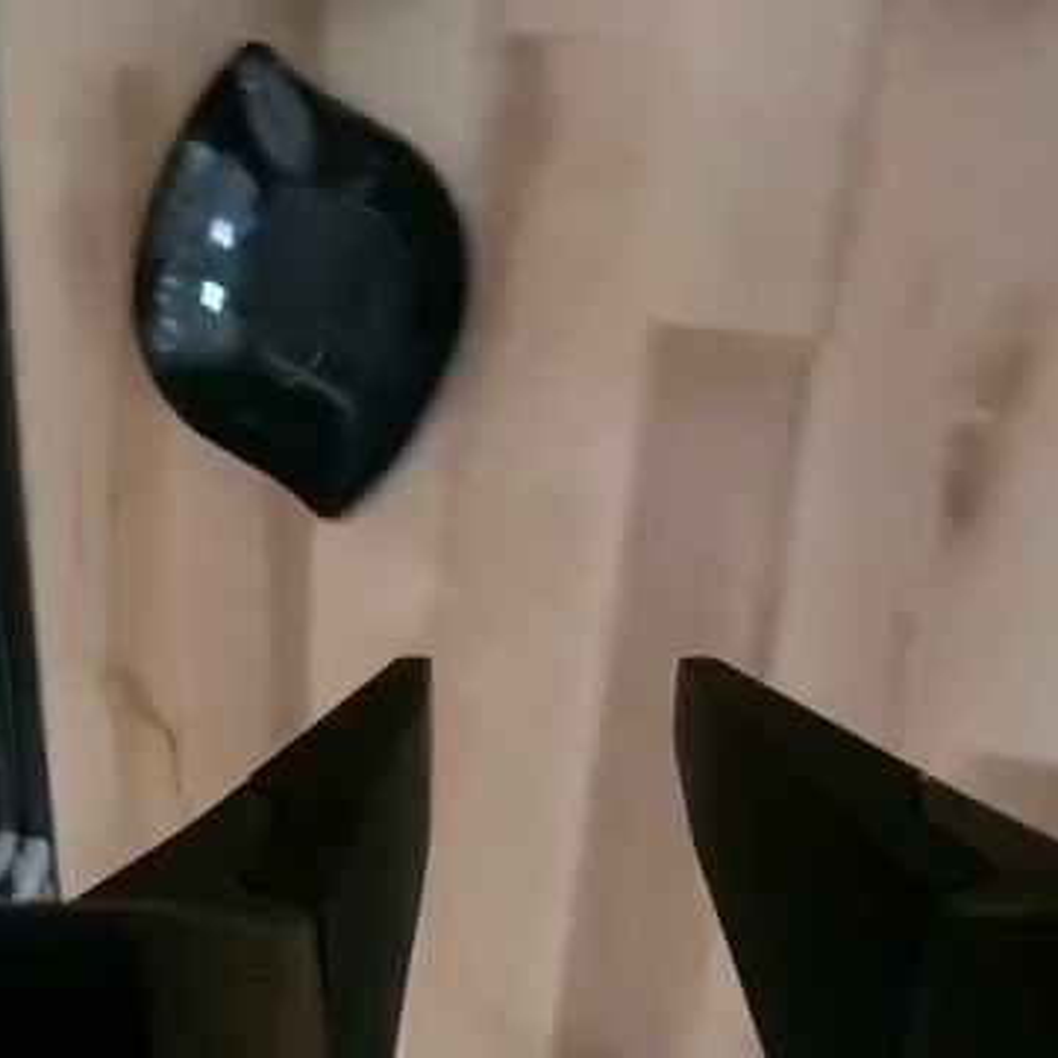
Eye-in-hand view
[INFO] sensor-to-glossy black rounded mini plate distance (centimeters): 22.2
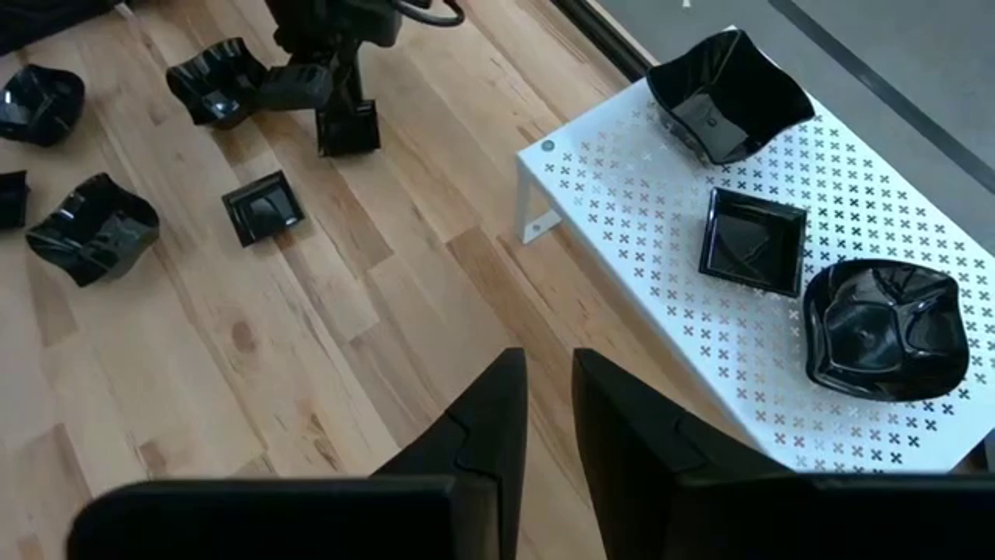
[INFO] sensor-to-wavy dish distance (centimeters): 36.4
